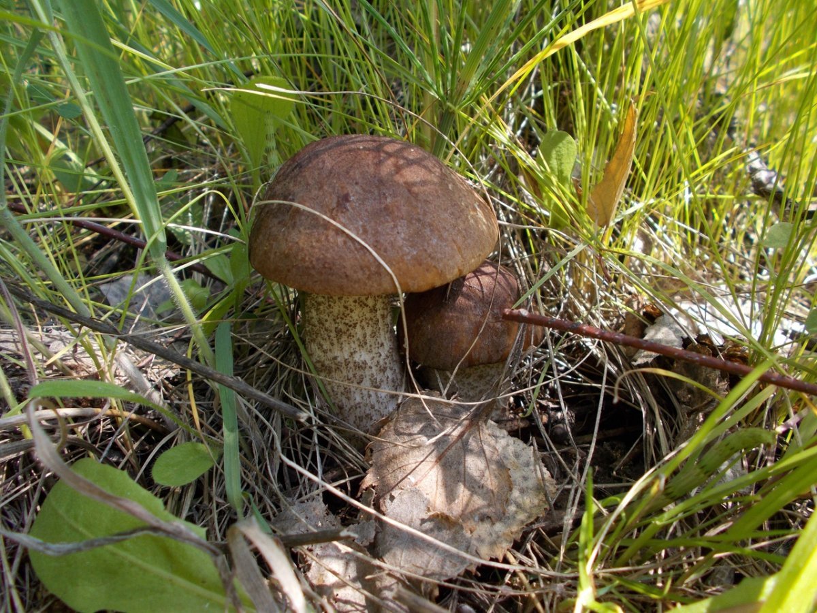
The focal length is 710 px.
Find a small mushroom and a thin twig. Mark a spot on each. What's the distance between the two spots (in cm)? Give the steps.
Small mushroom: pixel (364, 255), depth ≈ 19.5 cm
Thin twig: pixel (121, 238), depth ≈ 24.8 cm
Difference across the image ≈ 8.9 cm
Depth difference = 24.8 − 19.5 = 5.3 cm
Distance = √(difference across the image² + depth difference²) = √(8.9² + 5.3²) = 10.4 cm
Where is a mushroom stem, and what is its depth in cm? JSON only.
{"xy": [355, 355], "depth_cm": 24.1}
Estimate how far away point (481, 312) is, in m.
0.239
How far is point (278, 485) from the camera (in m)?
0.218
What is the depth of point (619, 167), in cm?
25.1
